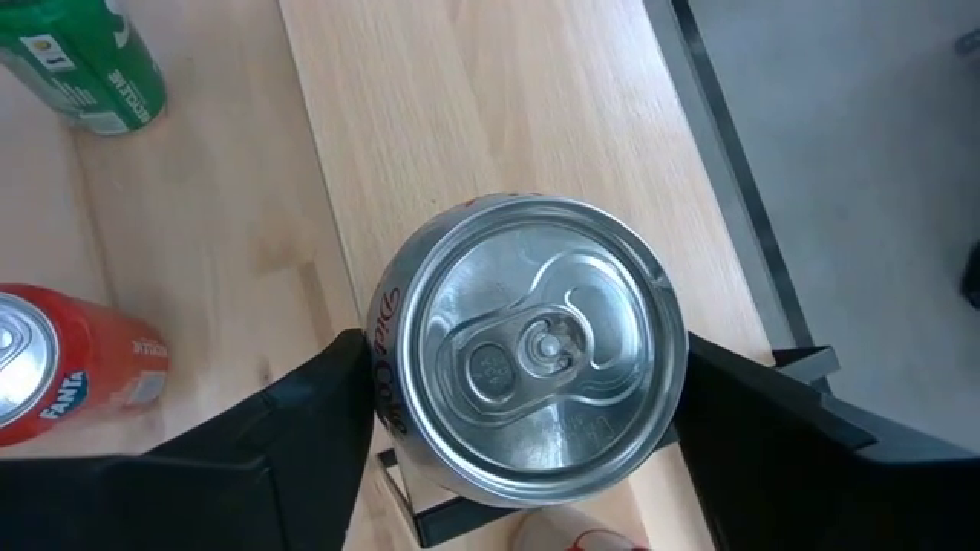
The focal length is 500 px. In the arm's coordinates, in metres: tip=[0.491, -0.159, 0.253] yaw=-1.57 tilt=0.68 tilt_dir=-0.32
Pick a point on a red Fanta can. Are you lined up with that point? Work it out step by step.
Red Fanta can: at (69, 375)
Where the gripper would land if lowered vertically: (536, 356)
Error right in the image ≈ -0.148 m
Error up in the image ≈ 0.000 m
Image right, in the arm's axes = (cos(yaw), sin(yaw)) = (cos(-1.57), sin(-1.57)) = (0.001, -1.000)
Image up, in the arm's axes = (-sin(yaw), cos(yaw)) = (1.000, 0.001)
Move = error right · image right + error up · image up = -0.148 · (0.001, -1.000) + 0.000 · (1.000, 0.001) = (0.000, 0.148) m
Goal = tip + move = (0.491, -0.159) + (0.000, 0.148) = (0.491, -0.011) m
Distance to move = √(0.000² + 0.148²) = 0.148 m
Lined up (within 0.02 m)? 0.148 ≥ 0.02, so no
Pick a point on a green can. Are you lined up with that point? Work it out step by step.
Green can: at (84, 61)
Where the gripper would land if lowered vertically: (536, 356)
Error right in the image ≈ -0.184 m
Error up in the image ≈ 0.157 m
Image right, in the arm's axes = (cos(yaw), sin(yaw)) = (cos(-1.57), sin(-1.57)) = (0.001, -1.000)
Image up, in the arm's axes = (-sin(yaw), cos(yaw)) = (1.000, 0.001)
Move = error right · image right + error up · image up = -0.184 · (0.001, -1.000) + 0.157 · (1.000, 0.001) = (0.157, 0.184) m
Goal = tip + move = (0.491, -0.159) + (0.157, 0.184) = (0.648, 0.025) m
Distance to move = √(0.157² + 0.184²) = 0.242 m
Lined up (within 0.02 m)? 0.242 ≥ 0.02, so no
